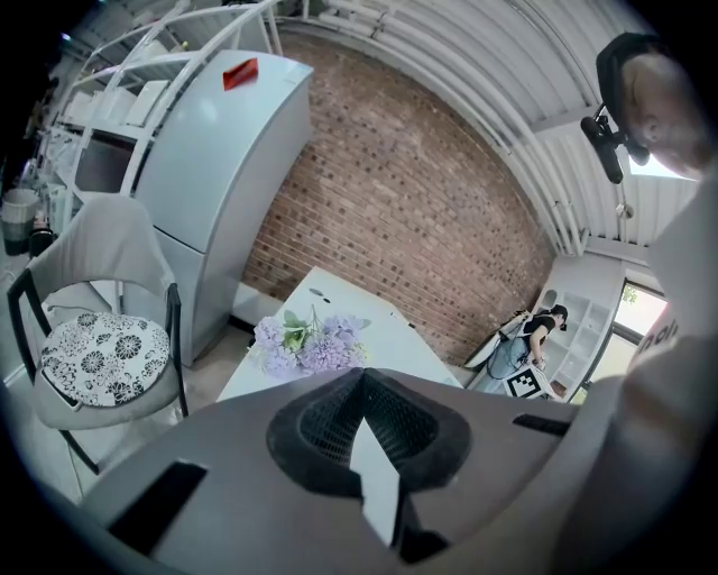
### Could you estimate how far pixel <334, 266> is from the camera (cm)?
around 121.7cm

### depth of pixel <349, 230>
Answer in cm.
around 116.1cm

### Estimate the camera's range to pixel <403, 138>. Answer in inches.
around 40.1in

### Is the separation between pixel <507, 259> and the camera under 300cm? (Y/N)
Y

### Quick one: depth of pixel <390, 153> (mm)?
around 1042mm

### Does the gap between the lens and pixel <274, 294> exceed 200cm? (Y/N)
N

